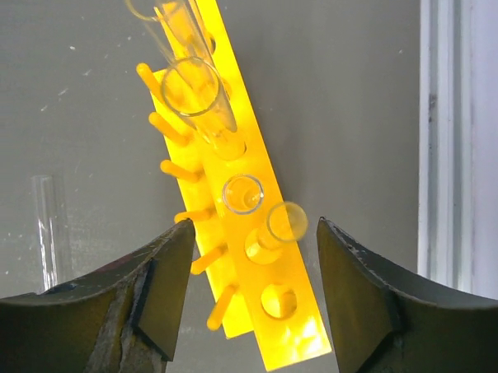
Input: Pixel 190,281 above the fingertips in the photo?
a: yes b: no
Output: b
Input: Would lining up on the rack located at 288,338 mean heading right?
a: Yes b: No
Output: a
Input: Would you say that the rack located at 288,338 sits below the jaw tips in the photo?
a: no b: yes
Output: b
